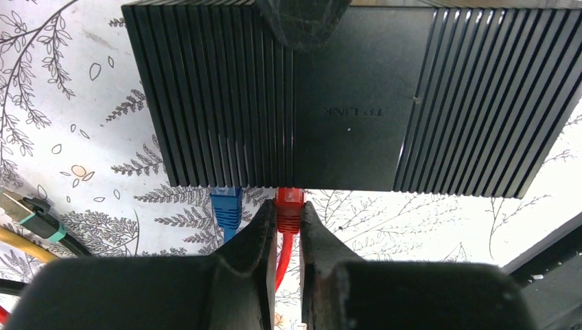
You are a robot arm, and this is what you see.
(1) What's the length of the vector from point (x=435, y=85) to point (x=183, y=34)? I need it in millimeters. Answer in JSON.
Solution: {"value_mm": 79}
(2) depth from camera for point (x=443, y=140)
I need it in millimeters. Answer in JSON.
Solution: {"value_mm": 101}
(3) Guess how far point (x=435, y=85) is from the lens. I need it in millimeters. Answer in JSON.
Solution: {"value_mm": 92}
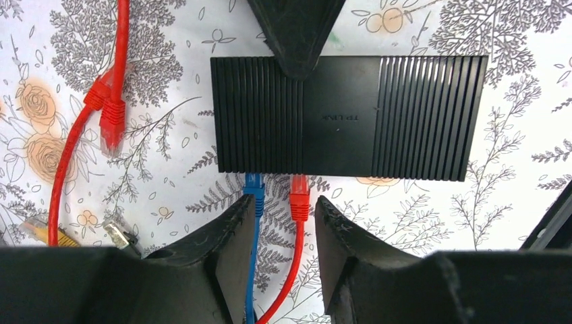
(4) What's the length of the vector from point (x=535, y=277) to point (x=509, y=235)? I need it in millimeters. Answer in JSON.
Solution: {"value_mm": 204}
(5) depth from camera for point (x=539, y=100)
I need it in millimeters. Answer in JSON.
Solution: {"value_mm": 165}
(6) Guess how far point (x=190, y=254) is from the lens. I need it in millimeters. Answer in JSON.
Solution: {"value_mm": 74}
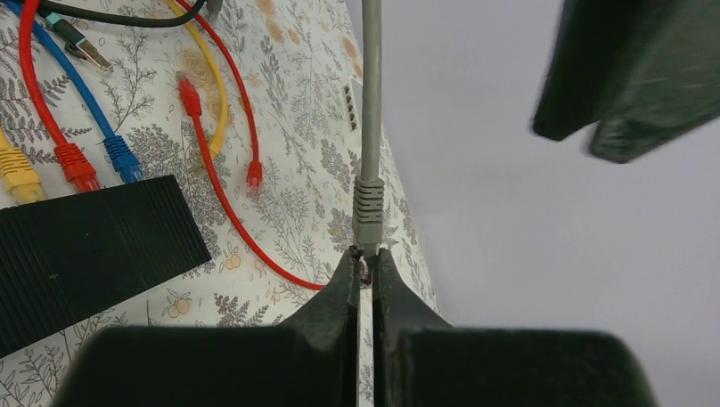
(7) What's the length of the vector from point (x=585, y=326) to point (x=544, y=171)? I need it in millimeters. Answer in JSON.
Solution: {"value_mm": 225}
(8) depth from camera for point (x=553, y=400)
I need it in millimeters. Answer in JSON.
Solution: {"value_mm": 30}
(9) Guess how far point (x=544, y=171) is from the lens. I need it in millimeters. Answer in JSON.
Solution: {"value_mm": 549}
